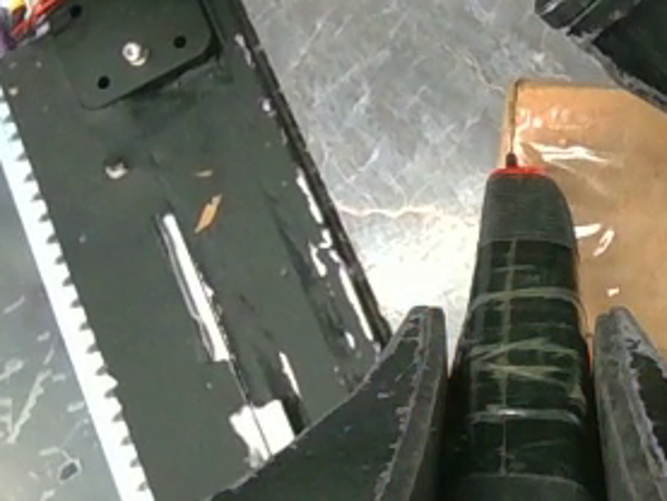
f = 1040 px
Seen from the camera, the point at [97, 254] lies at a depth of 49 centimetres.
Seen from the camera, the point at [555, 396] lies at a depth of 12 centimetres.
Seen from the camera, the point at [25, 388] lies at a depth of 49 centimetres.
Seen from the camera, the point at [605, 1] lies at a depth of 17 centimetres.
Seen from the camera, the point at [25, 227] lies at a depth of 51 centimetres.
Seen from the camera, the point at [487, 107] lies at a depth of 45 centimetres.
